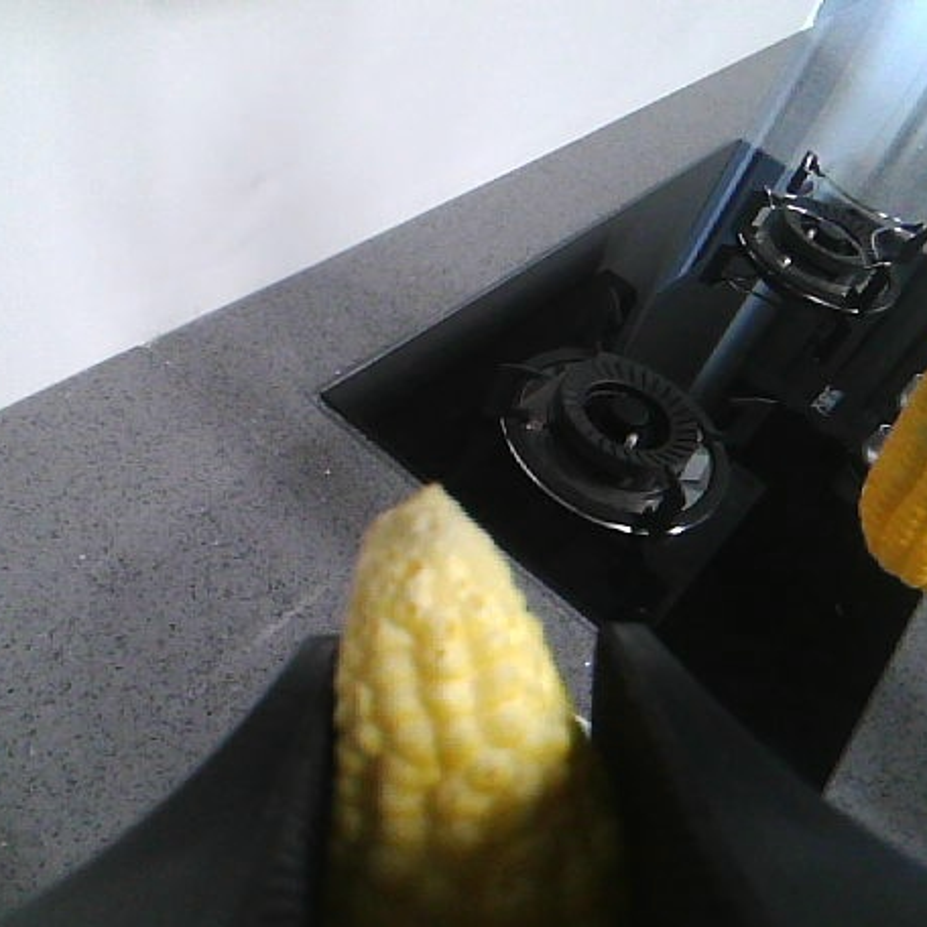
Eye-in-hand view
Is the burner's pixel column index in the image lower than the cob's?
A. no
B. yes
Answer: A
If the burner and the cob were both pushed rightward across the camera's view, which of the burner or the cob would be in the lead?
A. the cob
B. the burner
Answer: B
In a NumPy image array indexed as img[row, col] with row 0 at the top, is the row index of the cob smaller than that of the burner?
A. yes
B. no
Answer: B
Which would a lidar pulse from the camera bounce back from sooner: the burner or the cob?
A. the burner
B. the cob
Answer: B
